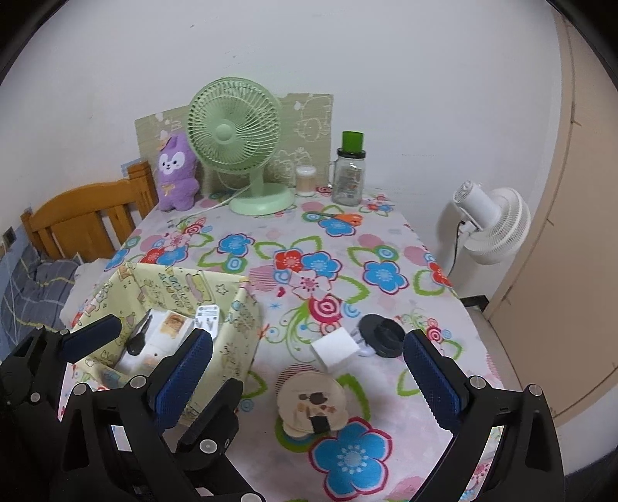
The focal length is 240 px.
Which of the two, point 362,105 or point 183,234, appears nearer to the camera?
point 183,234

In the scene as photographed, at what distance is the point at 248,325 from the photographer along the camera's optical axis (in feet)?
0.794

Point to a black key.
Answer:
[137, 342]

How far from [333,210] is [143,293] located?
0.451 metres

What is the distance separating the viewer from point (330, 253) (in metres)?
0.438

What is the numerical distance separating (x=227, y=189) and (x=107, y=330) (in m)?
0.633

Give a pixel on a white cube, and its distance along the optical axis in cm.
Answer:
(336,350), 25.8 cm

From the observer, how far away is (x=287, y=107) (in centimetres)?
54.2

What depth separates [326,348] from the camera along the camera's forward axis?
260 millimetres

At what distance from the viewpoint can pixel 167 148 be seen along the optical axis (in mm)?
525

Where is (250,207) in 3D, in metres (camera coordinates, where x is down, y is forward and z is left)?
(-0.138, 0.551, 0.136)

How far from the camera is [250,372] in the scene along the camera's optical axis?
0.848ft

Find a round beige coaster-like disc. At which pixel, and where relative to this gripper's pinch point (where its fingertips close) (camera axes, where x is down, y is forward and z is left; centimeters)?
(309, 402), offset (11.1, 9.5, -0.1)

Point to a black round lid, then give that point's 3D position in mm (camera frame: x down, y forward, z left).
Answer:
(381, 334), at (87, 276, -91)

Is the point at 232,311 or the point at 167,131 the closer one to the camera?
the point at 232,311

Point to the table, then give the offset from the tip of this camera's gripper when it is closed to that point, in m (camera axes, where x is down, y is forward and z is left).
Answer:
[386, 239], offset (-0.087, 0.347, -0.165)

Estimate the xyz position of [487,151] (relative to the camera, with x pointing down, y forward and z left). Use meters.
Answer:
(-0.411, 0.607, -0.657)

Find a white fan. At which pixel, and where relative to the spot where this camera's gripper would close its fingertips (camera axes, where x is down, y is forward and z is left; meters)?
[491,220], offset (-0.173, 0.444, -0.576)

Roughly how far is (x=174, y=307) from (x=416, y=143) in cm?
75.6

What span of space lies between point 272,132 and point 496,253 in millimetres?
691

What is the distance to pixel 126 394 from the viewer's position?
0.182ft

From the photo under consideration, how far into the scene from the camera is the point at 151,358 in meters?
0.228

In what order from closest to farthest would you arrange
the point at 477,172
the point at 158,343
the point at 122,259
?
1. the point at 158,343
2. the point at 122,259
3. the point at 477,172
